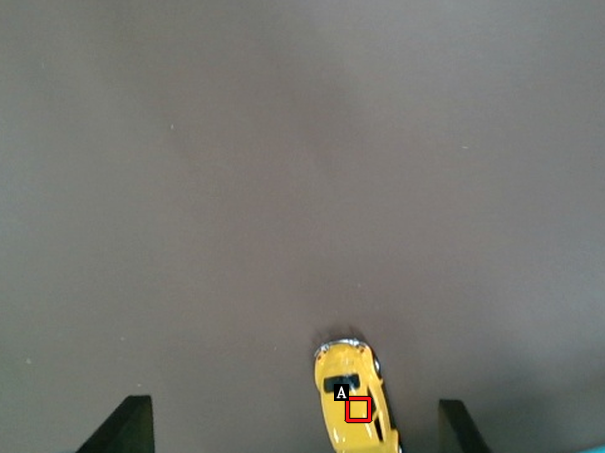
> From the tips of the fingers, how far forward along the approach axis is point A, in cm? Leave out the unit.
15.7
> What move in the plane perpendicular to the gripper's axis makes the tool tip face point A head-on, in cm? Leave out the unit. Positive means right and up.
(3.0, -7.9)
